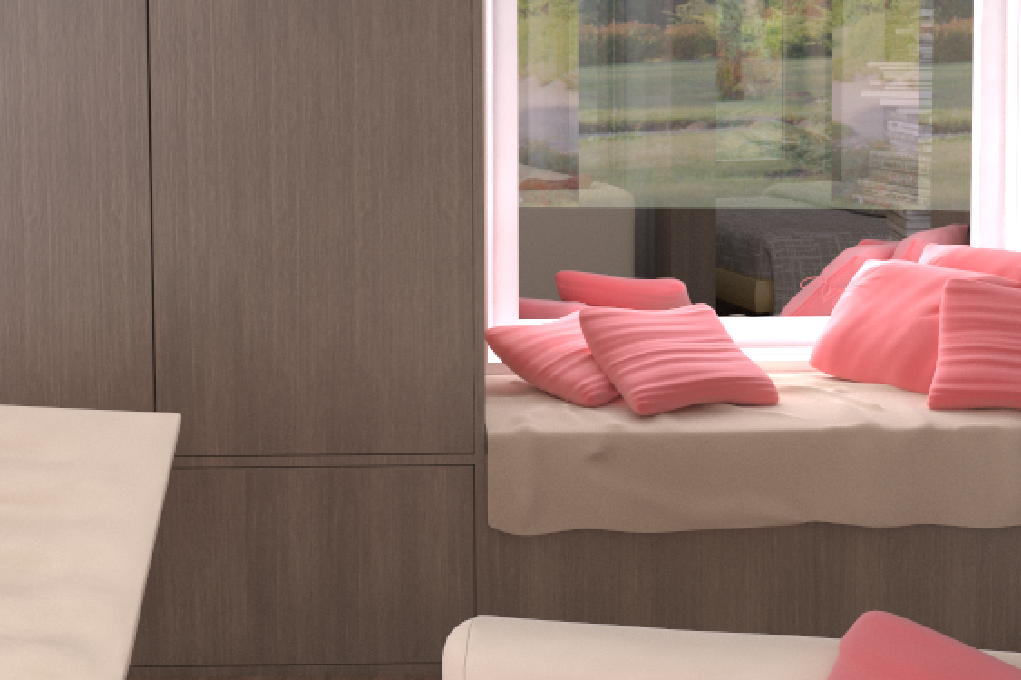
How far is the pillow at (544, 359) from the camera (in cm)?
386.4
